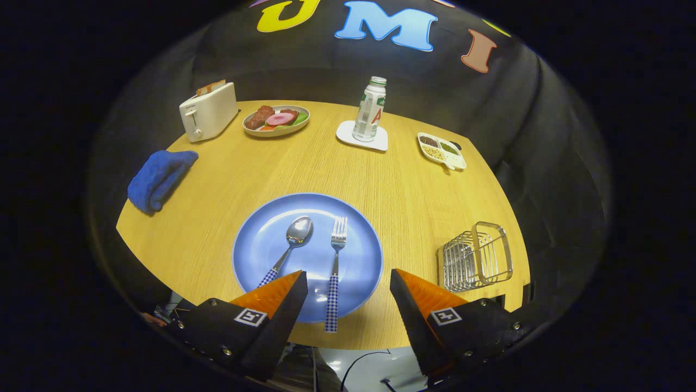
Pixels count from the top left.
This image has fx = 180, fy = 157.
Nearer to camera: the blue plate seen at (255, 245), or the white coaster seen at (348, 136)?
the blue plate

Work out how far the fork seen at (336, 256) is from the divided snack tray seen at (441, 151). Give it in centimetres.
~45.4 cm

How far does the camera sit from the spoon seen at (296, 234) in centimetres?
~23.0 cm

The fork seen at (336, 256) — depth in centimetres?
~22.2 cm

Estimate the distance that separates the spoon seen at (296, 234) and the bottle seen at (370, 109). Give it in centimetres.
~33.0 cm

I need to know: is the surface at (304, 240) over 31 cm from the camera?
no

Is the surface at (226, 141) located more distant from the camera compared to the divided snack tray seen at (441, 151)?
no

